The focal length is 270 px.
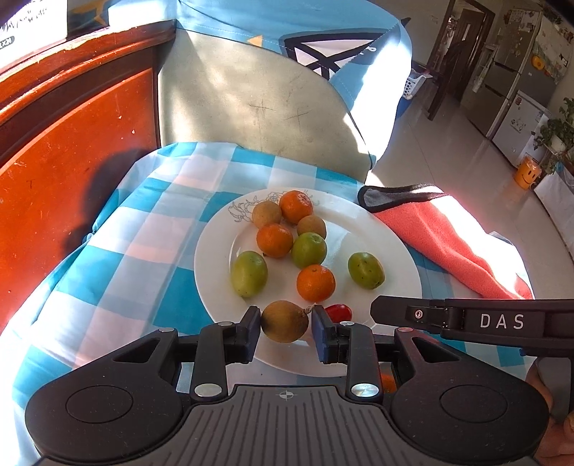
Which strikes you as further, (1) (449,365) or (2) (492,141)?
(2) (492,141)

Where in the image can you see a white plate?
[377, 229]

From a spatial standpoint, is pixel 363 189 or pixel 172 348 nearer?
pixel 172 348

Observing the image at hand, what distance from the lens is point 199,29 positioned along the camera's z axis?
0.743 ft

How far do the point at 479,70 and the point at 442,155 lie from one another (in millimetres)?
2390

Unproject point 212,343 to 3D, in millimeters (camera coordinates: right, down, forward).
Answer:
(-26, 32, 84)

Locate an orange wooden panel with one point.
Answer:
(54, 161)

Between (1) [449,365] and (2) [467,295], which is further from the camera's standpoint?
(2) [467,295]

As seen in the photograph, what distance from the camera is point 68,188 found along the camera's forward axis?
0.594 feet

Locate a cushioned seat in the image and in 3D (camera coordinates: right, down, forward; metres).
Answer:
(251, 100), at (-0.045, -0.184, 0.296)

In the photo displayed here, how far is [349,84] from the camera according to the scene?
259mm

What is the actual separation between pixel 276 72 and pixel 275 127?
0.075 meters

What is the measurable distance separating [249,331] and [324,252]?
124 millimetres

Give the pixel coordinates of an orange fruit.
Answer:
(389,382)

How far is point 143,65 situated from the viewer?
0.728 feet

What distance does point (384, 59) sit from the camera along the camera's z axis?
23.1cm

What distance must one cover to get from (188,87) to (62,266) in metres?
0.263

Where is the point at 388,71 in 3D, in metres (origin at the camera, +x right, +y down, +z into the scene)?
(0.116, -0.204, 0.243)

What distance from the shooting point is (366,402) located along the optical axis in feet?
0.187

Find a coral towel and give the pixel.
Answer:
(448, 244)

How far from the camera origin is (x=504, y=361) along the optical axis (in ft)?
0.663

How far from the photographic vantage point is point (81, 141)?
179mm

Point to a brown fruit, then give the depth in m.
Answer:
(284,322), 0.140 m
